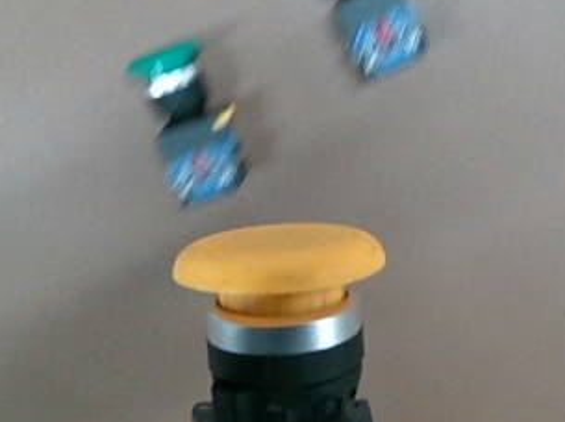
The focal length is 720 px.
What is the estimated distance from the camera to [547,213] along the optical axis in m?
0.384

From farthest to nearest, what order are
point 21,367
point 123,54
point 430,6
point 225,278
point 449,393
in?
1. point 21,367
2. point 449,393
3. point 123,54
4. point 430,6
5. point 225,278

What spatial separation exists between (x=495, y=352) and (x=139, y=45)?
265 millimetres

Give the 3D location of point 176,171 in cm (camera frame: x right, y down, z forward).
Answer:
(-5.3, -2.0, 37.2)

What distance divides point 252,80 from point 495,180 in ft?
0.465

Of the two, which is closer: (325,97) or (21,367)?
(325,97)

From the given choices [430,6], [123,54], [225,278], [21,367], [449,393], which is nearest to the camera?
[225,278]

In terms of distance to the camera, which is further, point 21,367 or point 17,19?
point 21,367

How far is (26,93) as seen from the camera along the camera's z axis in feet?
1.317

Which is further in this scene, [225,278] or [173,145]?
[173,145]

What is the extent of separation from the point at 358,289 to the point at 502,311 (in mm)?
84

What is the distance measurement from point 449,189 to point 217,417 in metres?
0.277

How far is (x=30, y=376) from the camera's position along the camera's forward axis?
1.495ft

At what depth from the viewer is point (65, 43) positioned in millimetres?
390

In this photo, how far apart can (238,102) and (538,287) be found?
0.198 meters

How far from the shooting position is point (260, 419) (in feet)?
0.426

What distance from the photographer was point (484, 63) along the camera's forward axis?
36.5cm

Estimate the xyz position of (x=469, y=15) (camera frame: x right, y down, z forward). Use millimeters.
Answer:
(96, -100, 359)

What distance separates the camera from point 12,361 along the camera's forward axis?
45.4cm

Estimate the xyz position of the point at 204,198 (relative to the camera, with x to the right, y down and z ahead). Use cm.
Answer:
(-4.3, -0.7, 40.6)

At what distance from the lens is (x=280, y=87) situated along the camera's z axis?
1.255 ft

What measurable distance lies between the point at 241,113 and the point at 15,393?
0.756 feet

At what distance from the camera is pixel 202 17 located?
1.236ft
